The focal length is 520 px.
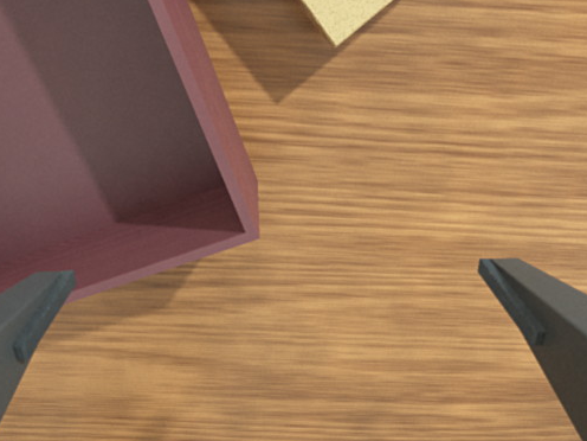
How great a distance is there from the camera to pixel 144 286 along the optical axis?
0.989 feet

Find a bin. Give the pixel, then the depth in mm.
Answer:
(51, 123), 256 mm

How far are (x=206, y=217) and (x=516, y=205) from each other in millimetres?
173

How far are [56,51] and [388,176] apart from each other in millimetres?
177

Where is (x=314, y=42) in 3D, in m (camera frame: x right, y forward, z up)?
(0.010, 0.253, 0.086)

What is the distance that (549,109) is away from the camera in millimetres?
276

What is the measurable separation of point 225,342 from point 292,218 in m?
0.092

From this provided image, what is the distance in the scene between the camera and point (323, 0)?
21.2 centimetres

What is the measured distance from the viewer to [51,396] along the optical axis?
330 millimetres

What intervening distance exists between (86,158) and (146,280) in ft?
0.256

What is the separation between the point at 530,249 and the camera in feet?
1.018

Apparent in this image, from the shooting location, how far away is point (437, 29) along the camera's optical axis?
0.255 m

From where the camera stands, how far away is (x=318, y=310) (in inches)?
12.48

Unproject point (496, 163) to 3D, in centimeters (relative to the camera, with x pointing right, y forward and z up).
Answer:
(10.9, 28.6, 3.1)

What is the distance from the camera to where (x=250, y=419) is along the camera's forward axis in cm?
34.9
